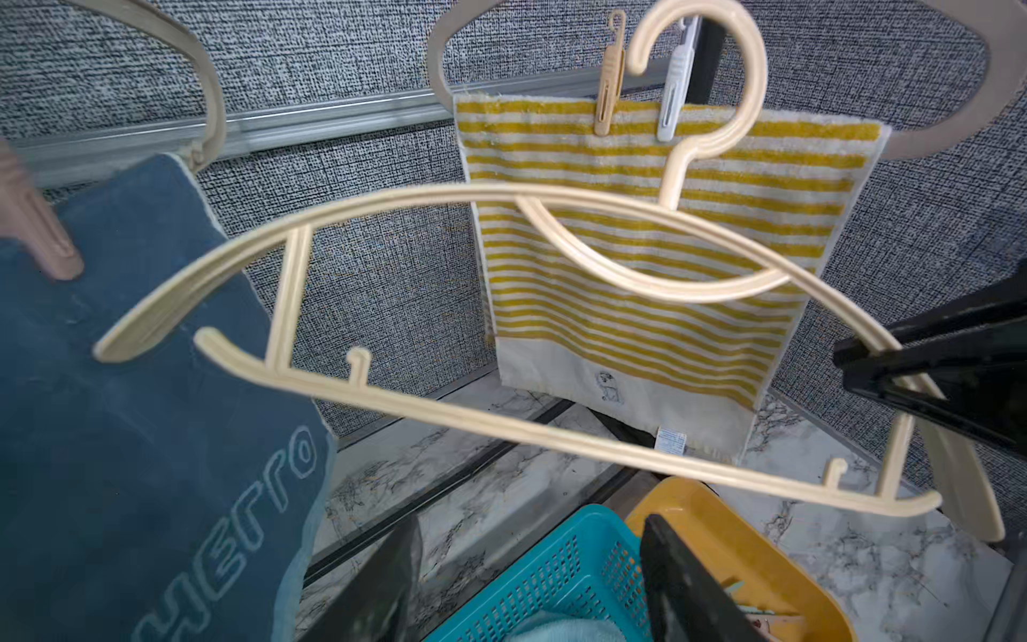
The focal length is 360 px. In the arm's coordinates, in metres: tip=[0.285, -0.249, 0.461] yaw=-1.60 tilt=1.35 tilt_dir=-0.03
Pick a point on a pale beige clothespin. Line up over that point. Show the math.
Pale beige clothespin: at (611, 76)
Where the gripper would land: below the image
Gap right in the image ≈ 0.067 m
Gap up in the image ≈ 0.289 m
Image right, in the arm's axes = (cos(yaw), sin(yaw)) = (cos(-1.60), sin(-1.60)) = (-0.029, -1.000)
Image up, in the arm's axes = (-sin(yaw), cos(yaw)) = (1.000, -0.029)
Move = gap right × image right + gap up × image up = 0.067 × (-0.029, -1.000) + 0.289 × (1.000, -0.029) = (0.287, -0.075) m
Target = tip + move = (0.285, -0.249) + (0.287, -0.075) = (0.572, -0.324) m
Distance to move = √(0.287² + (-0.075)²) = 0.297 m
Already lined up (within 0.02 m)? 0.297 ≥ 0.02, so no
